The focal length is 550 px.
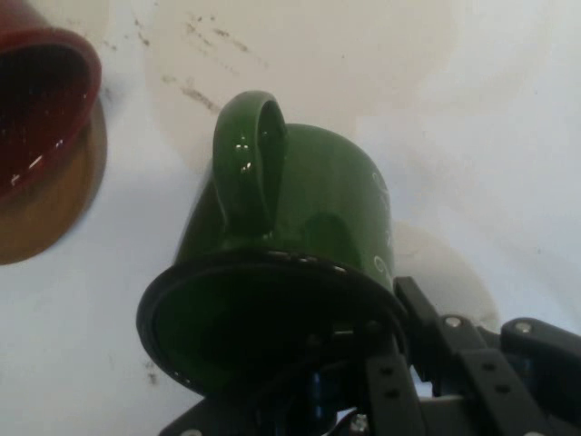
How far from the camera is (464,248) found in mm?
281

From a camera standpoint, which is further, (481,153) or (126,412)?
(126,412)

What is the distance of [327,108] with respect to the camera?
0.275 m

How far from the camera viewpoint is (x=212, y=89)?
28.3 cm

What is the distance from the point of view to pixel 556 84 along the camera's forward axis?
25.5 centimetres

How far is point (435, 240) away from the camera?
28.2cm

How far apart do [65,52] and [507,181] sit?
206 mm

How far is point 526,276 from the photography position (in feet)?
0.913

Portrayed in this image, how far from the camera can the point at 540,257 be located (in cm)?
27.5

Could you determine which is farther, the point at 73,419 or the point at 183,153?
the point at 73,419

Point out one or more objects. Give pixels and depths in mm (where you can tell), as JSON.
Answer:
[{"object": "red mug", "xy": [36, 101], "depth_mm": 250}, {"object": "green mug", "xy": [300, 219]}]

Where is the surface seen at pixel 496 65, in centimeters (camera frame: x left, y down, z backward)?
(-9.5, -7.0, -25.7)

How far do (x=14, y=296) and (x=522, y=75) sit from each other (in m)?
0.306

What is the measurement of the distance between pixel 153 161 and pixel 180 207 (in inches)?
1.13

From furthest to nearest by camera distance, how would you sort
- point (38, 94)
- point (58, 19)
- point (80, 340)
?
point (80, 340)
point (58, 19)
point (38, 94)

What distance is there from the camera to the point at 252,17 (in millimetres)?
271

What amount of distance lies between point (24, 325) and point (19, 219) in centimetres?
7.5

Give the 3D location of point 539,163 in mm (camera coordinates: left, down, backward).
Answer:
(-118, -26, -264)
